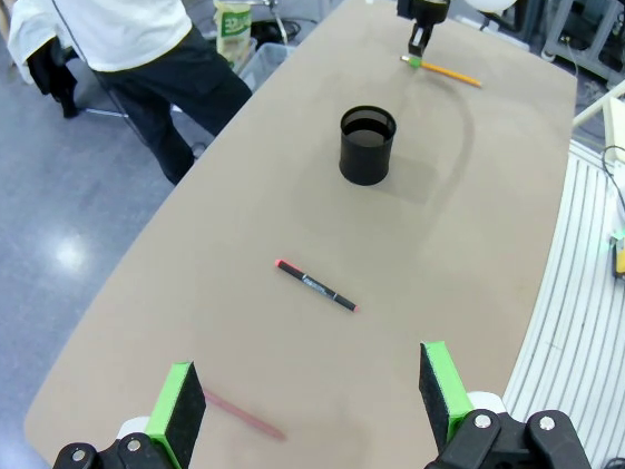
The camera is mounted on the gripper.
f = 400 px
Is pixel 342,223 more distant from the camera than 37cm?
Yes

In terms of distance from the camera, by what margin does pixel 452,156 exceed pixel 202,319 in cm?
by 11.4cm

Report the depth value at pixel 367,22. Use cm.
Its depth is about 85.5cm.

